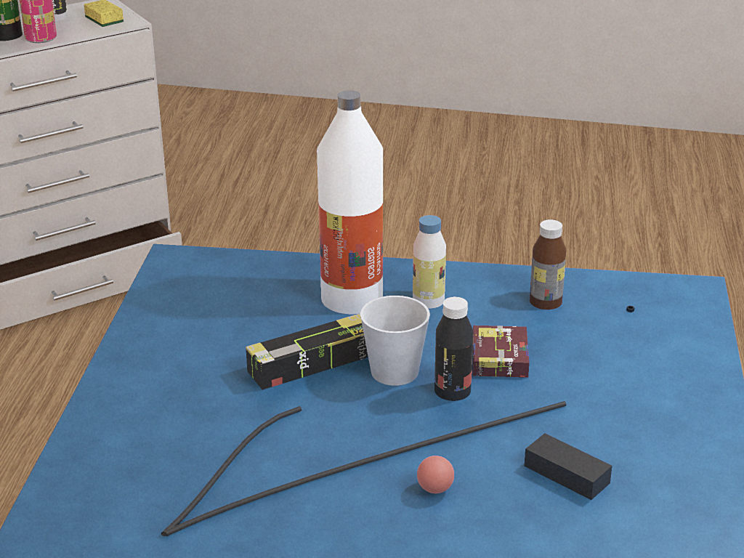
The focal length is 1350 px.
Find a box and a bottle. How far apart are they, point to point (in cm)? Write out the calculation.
Box: at (500, 351), depth: about 175.7 cm
Bottle: at (548, 267), depth: about 185.3 cm
Gap in the image plane: about 13.3 cm
Depth gap = 185.3 - 175.7 = 9.6 cm
Straight-line distance = sqrt(gap in the image plane^2 + depth gap^2) = sqrt(13.3^2 + 9.6^2) = 16.4 cm
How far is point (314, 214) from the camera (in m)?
3.82
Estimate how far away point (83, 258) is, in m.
3.60
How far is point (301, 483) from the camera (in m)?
1.56
